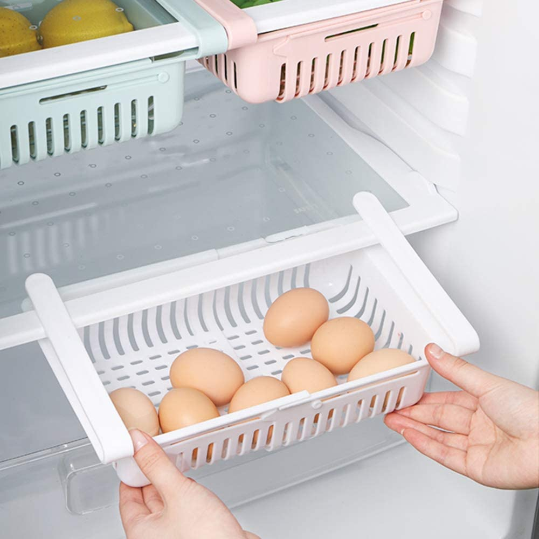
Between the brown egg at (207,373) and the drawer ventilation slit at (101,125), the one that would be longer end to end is the brown egg.
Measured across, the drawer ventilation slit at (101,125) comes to 6 mm.
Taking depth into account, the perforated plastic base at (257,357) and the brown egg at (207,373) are 72 mm apart.
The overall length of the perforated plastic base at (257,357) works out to 262 mm.
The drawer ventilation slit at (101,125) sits 1019 mm from the camera.
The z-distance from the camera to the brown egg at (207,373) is 1026 mm.
